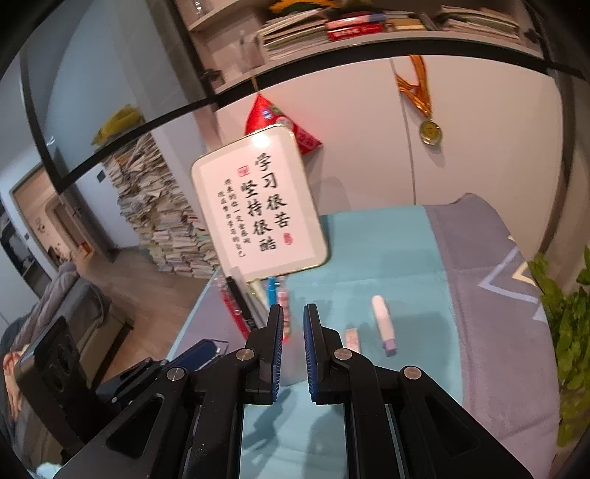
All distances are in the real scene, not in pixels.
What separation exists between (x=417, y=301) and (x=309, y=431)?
0.207 metres

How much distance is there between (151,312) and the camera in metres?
1.288

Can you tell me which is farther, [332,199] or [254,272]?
[332,199]

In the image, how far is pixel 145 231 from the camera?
1.297m

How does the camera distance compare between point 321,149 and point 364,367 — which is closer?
point 364,367

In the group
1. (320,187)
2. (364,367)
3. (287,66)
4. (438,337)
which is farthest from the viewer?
(320,187)

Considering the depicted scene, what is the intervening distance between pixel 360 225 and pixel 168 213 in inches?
39.89

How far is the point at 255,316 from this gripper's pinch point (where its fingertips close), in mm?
113

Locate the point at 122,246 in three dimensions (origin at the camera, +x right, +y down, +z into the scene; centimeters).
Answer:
(-234.6, -7.4, 250.3)

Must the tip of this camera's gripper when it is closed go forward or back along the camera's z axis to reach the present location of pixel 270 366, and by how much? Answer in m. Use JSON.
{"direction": "back", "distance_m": 0.055}

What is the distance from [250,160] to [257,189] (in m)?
0.050

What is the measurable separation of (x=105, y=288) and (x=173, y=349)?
8.125ft

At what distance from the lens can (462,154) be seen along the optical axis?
16.60 inches

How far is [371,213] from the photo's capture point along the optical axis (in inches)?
17.22

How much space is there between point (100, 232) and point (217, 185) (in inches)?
134.14

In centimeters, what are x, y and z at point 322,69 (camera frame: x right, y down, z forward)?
(7.2, -44.6, 42.0)

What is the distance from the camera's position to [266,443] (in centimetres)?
18.5

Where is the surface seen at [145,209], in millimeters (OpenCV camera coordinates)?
(-855, -246, 1108)

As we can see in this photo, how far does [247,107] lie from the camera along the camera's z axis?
0.533 meters

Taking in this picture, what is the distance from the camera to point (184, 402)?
0.055m

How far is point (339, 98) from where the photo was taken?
452 millimetres

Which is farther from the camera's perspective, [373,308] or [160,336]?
[160,336]

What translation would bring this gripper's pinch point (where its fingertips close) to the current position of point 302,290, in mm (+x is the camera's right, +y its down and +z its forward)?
(14, 24, 219)

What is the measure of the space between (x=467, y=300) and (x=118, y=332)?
170.7 cm

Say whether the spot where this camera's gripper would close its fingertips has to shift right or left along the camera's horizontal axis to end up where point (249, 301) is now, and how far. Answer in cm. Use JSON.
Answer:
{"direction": "left", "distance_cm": 4.6}

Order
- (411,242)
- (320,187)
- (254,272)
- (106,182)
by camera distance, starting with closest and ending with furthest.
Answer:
1. (411,242)
2. (254,272)
3. (320,187)
4. (106,182)

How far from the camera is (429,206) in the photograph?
390 millimetres
